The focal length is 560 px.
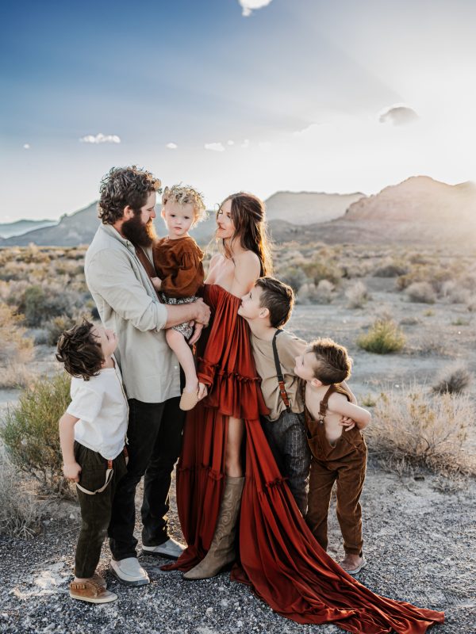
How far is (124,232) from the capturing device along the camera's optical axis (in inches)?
128

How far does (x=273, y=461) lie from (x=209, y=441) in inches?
16.9

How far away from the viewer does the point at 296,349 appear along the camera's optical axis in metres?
3.43

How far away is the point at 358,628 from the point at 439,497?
7.36ft

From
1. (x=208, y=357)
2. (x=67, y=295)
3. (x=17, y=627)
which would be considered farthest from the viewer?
(x=67, y=295)

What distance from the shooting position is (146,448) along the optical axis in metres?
3.38

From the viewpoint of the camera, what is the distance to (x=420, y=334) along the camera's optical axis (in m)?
12.1

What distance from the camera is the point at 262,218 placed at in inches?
146

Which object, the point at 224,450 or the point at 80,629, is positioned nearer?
the point at 80,629

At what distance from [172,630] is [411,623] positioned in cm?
129

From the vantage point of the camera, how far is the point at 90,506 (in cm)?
311

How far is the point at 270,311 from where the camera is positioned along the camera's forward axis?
3.36 meters

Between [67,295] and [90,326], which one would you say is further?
[67,295]

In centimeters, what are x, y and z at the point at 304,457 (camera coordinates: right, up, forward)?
(43, -90, 357)

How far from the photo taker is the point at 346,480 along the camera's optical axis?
3561 millimetres

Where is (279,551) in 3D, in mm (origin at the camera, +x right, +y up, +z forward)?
(256, -1446, 3418)

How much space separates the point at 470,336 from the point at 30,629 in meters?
11.0

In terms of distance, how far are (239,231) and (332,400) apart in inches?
48.7

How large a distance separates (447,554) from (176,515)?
2.07 metres

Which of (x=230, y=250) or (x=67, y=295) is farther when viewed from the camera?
(x=67, y=295)

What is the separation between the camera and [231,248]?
3.70m

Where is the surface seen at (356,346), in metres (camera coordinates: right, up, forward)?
(2.29, -0.57, 10.74)

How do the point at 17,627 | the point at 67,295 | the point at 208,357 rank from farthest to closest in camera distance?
the point at 67,295
the point at 208,357
the point at 17,627
